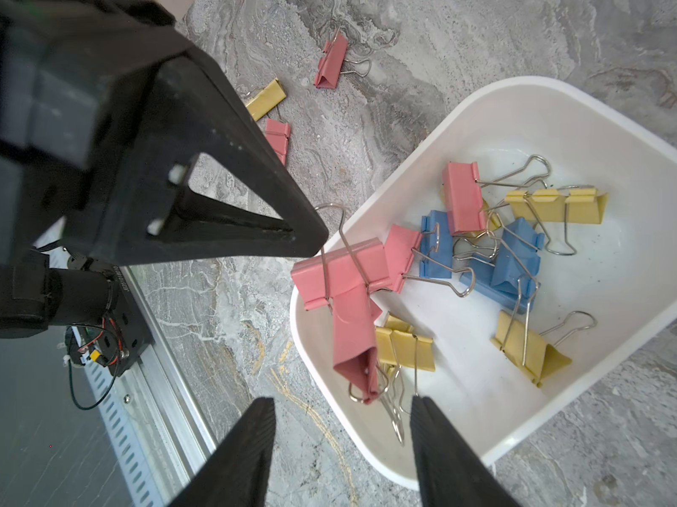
<question>Suppose a depth sensor read the pink clip at (461, 175) as exactly as far away as the yellow clip at (269, 97), and the reading for the yellow clip at (269, 97) was accurate. Was the reading for the pink clip at (461, 175) too high or too low?</question>
<answer>too high</answer>
<question>A tray lid slides in from the camera's right side. Which is hidden last: the yellow clip at (269, 97) or the pink clip at (461, 175)?</question>
<answer>the yellow clip</answer>
<question>If the pink clip at (461, 175) is ranked as more distant from the camera than the yellow clip at (269, 97), is that ranking correct or wrong?</question>
<answer>wrong</answer>
<question>With pixel columns counted from the left edge, is the pink clip at (461, 175)'s column minus the centre column negative or positive?</question>
<answer>positive</answer>
<question>If a horizontal line swept up the image from its bottom edge, which would it touch first, the yellow clip at (269, 97) or the pink clip at (461, 175)?</question>
<answer>the pink clip</answer>
